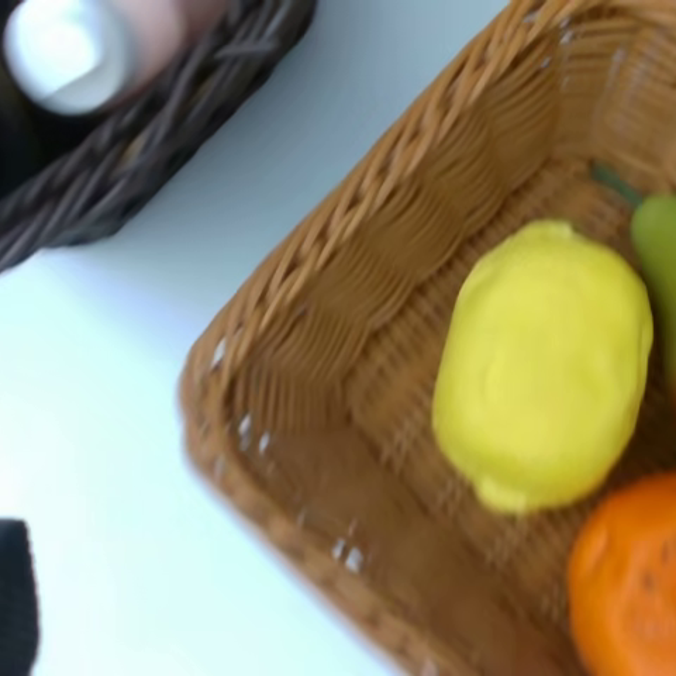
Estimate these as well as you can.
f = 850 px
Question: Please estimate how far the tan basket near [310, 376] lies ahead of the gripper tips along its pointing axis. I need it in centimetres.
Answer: around 14.7 cm

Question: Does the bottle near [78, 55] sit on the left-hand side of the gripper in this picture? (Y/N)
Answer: Y

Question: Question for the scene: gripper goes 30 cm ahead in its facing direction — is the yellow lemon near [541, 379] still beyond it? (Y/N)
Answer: N

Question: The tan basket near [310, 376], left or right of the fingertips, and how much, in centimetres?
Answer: left by 1.6 cm

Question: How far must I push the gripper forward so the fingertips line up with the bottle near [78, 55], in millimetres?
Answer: around 103 mm

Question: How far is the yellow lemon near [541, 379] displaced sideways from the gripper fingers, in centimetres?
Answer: right by 4.7 cm

